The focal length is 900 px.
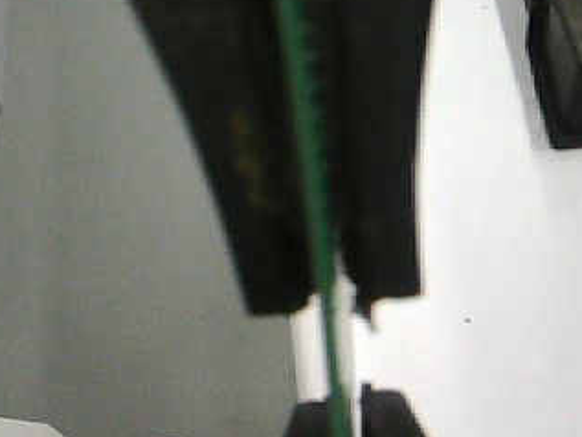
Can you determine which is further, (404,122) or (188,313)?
(188,313)

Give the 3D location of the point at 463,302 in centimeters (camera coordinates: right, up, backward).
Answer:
(6.1, -3.0, -31.8)

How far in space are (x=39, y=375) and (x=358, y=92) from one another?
1.122m

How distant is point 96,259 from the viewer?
3.958ft

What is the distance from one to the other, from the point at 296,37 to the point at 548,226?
0.886 ft

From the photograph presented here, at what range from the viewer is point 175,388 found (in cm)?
111.3

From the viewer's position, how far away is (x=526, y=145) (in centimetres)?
34.7

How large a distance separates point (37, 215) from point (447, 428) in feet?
3.407

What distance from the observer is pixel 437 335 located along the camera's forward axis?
313 millimetres

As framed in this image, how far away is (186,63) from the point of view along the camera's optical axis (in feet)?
0.266

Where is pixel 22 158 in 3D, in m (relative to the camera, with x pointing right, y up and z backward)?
(-0.379, 0.085, -1.305)

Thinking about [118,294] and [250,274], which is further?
[118,294]

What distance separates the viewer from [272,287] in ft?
0.291

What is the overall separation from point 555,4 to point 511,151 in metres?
0.058

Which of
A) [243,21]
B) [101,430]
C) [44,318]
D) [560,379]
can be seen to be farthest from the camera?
[44,318]

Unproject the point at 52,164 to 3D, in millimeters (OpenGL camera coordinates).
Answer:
(-335, 76, -1292)

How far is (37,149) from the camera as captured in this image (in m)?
1.309

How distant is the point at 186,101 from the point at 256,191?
1.0cm

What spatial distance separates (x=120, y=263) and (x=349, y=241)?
1.137 metres

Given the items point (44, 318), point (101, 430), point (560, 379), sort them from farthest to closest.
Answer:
point (44, 318)
point (101, 430)
point (560, 379)

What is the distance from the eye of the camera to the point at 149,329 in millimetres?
1149

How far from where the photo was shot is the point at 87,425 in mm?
1101
